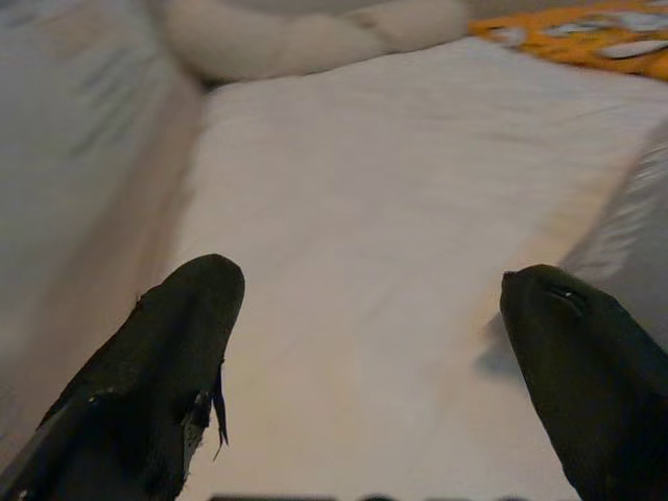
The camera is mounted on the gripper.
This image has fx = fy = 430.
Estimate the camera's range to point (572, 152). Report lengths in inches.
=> 22.0 in, roughly.
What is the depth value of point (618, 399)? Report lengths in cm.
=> Depth: 6.4 cm.
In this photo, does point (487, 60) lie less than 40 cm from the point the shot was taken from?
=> No
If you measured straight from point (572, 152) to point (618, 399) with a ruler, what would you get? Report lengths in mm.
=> roughly 582 mm
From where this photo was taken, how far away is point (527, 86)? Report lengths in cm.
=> Roughly 79.3 cm from the viewpoint.
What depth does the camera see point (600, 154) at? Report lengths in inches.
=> Its depth is about 21.5 in.
